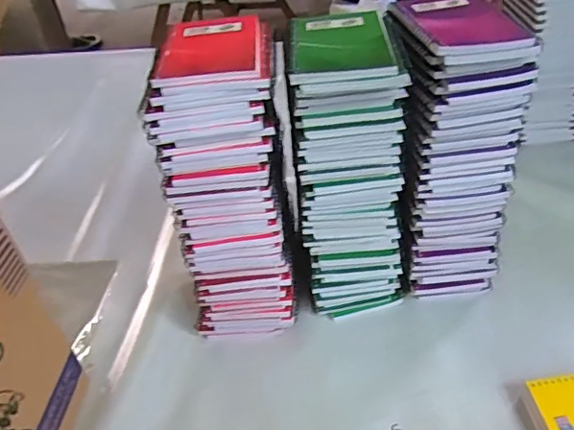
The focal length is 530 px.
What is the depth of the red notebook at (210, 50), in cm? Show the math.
Endpoints: (156, 61), (269, 51)
True span ~ 9.3 cm
Apparent span = sqrt((269 - 156)**2 + (61 - 51)**2) = 113 px
Depth = focal length * true span / apparent span = 530 * 9.3 / 113 = 43.6 cm
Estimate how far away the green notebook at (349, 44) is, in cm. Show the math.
Endpoints: (287, 54), (392, 44)
True span ~ 8.6 cm
Apparent span = sqrt((392 - 287)**2 + (54 - 44)**2) = 105 px
Depth = focal length * true span / apparent span = 530 * 8.6 / 105 = 43.4 cm
